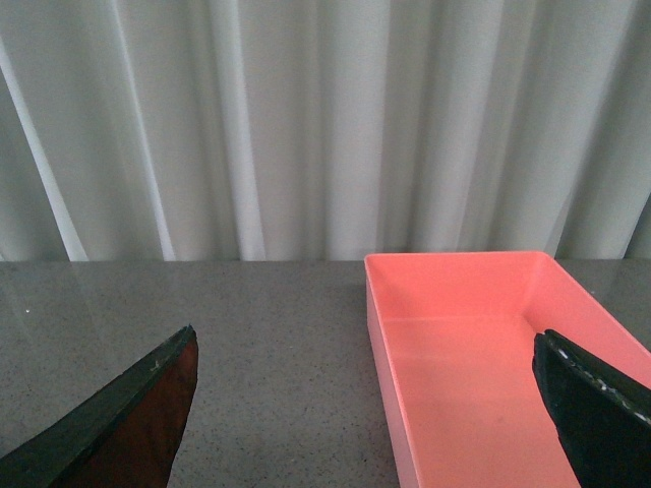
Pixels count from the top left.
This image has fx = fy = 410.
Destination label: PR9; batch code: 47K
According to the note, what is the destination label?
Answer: The destination label is PR9.
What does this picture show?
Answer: An empty coral-pink open container sits on a speckled grey surface in front of a pale grey curtain, with dark gripper fingers at the lower edges.
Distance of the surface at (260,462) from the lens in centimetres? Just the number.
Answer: 38.5
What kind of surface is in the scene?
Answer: A speckled grey surface
